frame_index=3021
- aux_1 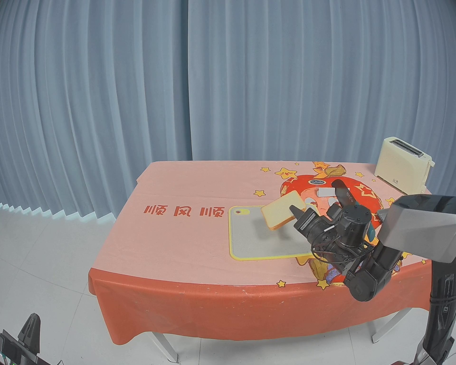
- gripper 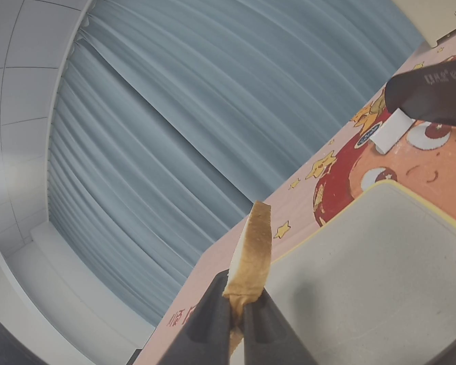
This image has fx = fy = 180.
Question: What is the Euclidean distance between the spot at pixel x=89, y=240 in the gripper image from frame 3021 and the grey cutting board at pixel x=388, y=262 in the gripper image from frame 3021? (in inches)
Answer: 110.7 inches.

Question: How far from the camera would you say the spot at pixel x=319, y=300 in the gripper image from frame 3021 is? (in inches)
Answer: 4.4 inches.

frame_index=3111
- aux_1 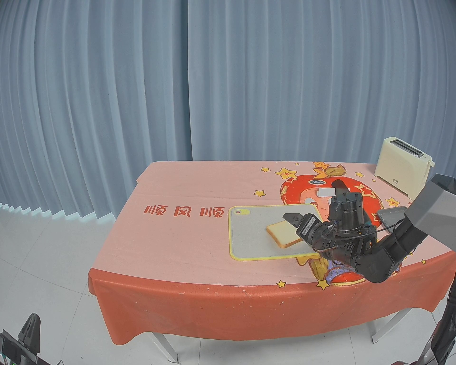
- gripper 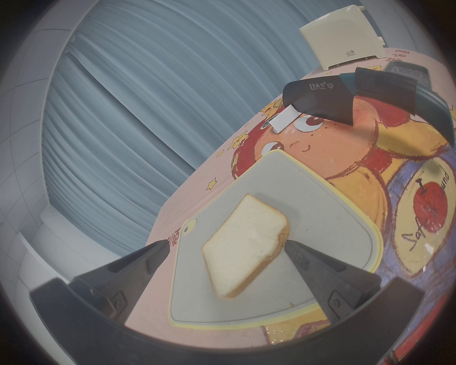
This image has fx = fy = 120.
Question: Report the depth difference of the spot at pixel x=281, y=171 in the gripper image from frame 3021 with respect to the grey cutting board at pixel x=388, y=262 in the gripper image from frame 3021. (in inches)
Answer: 33.6 inches.

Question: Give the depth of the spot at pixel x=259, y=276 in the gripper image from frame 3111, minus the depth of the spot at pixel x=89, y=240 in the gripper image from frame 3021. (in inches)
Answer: -74.1 inches.

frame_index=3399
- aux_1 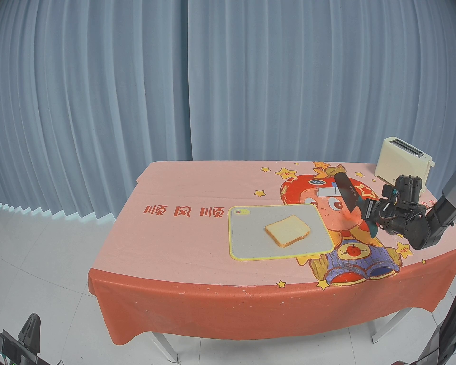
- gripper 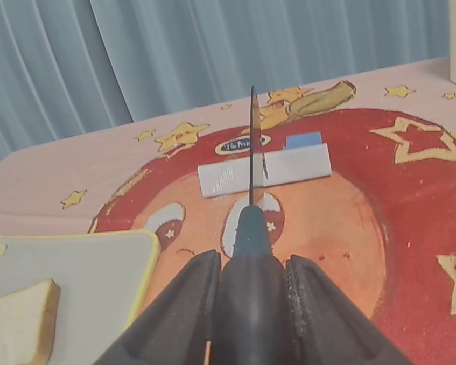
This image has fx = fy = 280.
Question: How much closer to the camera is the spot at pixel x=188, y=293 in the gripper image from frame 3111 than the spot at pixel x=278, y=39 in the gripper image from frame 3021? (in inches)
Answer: 23.6 inches.

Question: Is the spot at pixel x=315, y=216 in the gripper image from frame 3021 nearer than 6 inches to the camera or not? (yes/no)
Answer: No.

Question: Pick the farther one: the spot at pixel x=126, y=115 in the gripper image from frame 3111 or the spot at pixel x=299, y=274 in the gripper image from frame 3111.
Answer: The spot at pixel x=126, y=115 in the gripper image from frame 3111.

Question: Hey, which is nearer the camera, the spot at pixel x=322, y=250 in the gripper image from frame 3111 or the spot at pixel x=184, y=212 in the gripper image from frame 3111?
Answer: The spot at pixel x=322, y=250 in the gripper image from frame 3111.

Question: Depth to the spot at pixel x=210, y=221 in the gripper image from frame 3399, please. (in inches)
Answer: 9.0 inches.

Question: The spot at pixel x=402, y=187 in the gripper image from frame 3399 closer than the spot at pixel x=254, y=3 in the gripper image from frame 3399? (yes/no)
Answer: Yes.

